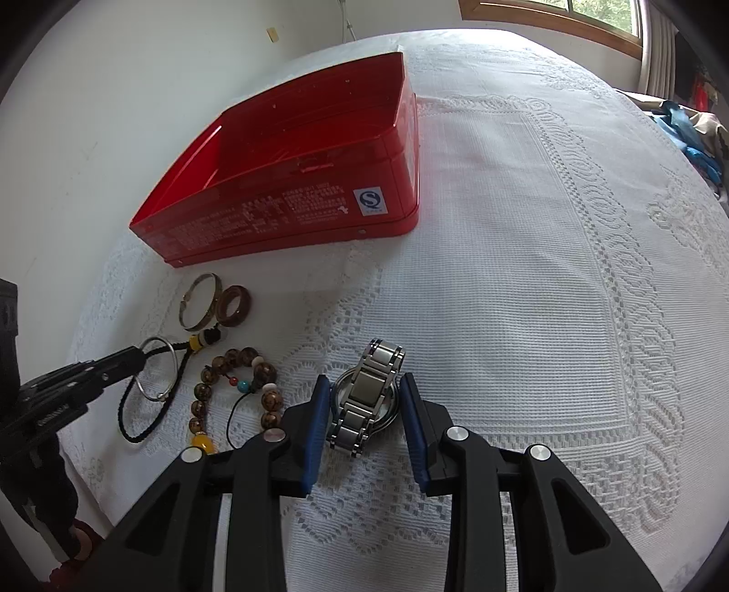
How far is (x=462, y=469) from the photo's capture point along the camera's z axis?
62mm

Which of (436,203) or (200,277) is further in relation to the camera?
(200,277)

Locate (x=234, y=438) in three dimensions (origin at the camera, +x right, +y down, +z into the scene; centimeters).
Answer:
(-7.4, 7.2, 13.5)

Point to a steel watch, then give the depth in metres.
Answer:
[367, 399], 0.110 metres

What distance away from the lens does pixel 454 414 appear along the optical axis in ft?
0.365

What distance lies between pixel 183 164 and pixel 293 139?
136mm

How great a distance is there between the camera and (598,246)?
0.121m

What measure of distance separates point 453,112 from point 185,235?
27.6 centimetres

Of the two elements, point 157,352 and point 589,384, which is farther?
point 157,352

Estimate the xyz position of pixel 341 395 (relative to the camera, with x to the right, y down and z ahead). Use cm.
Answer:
(-1.0, 3.6, 11.5)

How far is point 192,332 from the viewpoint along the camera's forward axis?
18.4 centimetres

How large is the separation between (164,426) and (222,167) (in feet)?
1.026

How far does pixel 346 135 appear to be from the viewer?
0.252m

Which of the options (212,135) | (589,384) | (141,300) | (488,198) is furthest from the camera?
(212,135)

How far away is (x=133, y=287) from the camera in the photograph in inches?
10.26

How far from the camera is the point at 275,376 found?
0.145m

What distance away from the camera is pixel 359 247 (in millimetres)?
171

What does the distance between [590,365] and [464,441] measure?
0.274 feet
